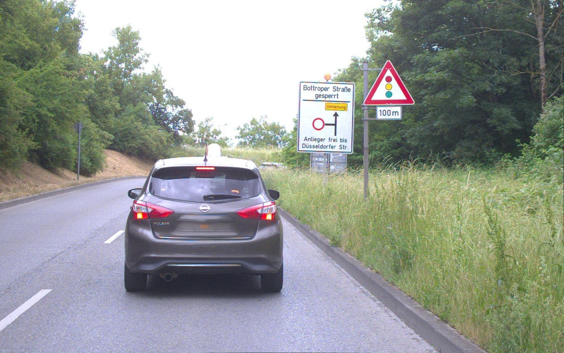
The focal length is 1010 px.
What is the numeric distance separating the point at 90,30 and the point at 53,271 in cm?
3301

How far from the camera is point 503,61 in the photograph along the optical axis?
116 ft

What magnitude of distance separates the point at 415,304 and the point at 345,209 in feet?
25.6

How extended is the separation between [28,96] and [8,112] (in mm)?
869

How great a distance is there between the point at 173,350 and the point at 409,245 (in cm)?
390

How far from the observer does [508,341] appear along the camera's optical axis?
7078mm

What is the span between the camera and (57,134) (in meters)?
40.1

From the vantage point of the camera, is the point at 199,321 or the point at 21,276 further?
the point at 21,276

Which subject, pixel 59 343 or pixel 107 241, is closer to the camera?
pixel 59 343

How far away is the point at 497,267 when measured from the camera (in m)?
8.12

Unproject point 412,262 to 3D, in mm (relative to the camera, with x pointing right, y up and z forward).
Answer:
(1430, -963, 10873)

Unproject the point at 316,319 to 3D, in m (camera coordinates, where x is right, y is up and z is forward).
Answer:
(0.35, -1.39, 9.60)

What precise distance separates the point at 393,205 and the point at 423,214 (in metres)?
2.04

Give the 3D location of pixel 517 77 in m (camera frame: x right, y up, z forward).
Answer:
(8.38, 3.34, 35.55)

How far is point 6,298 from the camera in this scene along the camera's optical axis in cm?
1073

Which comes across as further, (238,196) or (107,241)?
(107,241)

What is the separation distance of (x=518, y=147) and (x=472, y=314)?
1231 inches

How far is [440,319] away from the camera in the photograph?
28.7 feet

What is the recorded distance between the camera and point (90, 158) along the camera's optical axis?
53790 mm

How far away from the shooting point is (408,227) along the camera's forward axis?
11495 mm

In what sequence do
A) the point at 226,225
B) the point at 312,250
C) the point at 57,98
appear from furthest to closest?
the point at 57,98 > the point at 312,250 > the point at 226,225

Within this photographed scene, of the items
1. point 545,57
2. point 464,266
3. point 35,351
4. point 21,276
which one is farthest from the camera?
point 545,57

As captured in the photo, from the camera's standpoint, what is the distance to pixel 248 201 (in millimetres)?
10917
